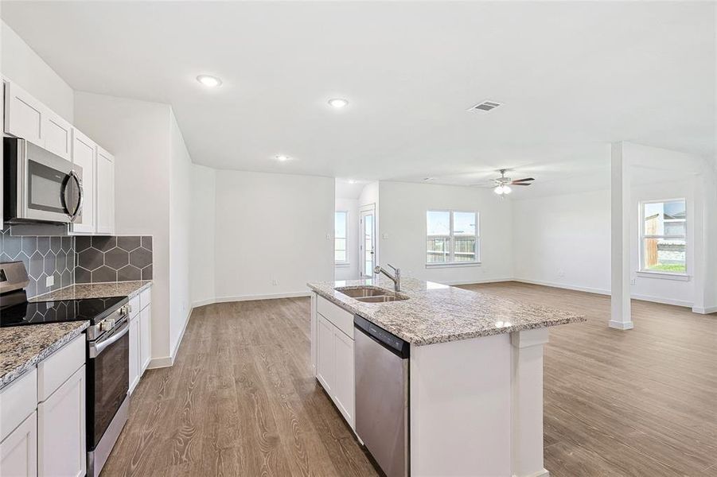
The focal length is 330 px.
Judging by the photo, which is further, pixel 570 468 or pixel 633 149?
pixel 633 149

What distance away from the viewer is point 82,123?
3.04 metres

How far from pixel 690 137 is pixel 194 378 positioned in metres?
6.71

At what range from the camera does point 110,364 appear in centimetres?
194

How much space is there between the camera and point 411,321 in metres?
1.73

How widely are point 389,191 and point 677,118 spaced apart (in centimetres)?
529

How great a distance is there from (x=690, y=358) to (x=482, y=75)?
3797 millimetres

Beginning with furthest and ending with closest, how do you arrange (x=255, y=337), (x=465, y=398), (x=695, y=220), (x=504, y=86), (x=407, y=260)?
(x=407, y=260), (x=695, y=220), (x=255, y=337), (x=504, y=86), (x=465, y=398)

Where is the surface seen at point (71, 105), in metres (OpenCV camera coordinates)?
(-2.58, -1.20, 2.97)

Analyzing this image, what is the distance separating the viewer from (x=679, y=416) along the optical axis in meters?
2.43

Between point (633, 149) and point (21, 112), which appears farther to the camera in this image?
point (633, 149)

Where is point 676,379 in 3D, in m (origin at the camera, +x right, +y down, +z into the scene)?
(2.93, 1.31, 3.06)

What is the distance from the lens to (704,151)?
204 inches

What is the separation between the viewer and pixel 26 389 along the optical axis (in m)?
1.23

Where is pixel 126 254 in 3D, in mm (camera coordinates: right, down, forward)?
(-2203, 155, 3146)

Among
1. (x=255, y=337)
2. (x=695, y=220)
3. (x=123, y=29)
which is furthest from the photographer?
(x=695, y=220)

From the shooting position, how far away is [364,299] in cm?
270

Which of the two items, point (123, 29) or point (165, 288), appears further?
point (165, 288)

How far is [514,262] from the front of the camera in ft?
31.6

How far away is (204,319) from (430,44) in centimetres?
489

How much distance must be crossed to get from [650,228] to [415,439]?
7.68 m

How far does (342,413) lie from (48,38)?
10.7 ft

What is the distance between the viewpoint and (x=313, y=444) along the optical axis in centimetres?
212
